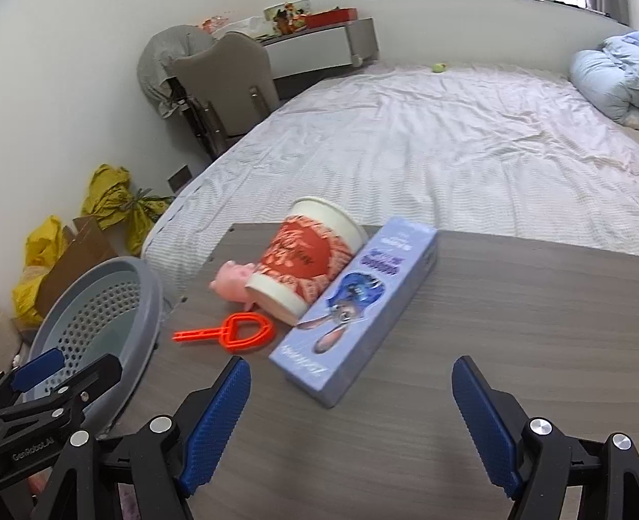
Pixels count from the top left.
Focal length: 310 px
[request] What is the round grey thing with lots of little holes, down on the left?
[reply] A plastic basket
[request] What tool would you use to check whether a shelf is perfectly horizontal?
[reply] A spirit level
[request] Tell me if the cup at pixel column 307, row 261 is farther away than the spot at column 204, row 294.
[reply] No
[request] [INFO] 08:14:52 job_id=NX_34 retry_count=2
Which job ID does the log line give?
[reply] The job ID in the log line is NX_34.
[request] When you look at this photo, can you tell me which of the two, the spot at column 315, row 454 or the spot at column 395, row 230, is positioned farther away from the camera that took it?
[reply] Of the spot at column 315, row 454 and the spot at column 395, row 230, the more distant from the viewpoint is the spot at column 395, row 230.
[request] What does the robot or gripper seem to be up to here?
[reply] Handling small items on a table
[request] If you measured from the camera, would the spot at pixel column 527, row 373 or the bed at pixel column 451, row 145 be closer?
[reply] Depth-wise, of the spot at pixel column 527, row 373 and the bed at pixel column 451, row 145, the nearer is the spot at pixel column 527, row 373.
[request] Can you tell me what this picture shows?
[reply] Black gripper jaws with blue pads reach over a wood-grain table holding a few small items, with a white-covered bed, a chair and a desk behind it.
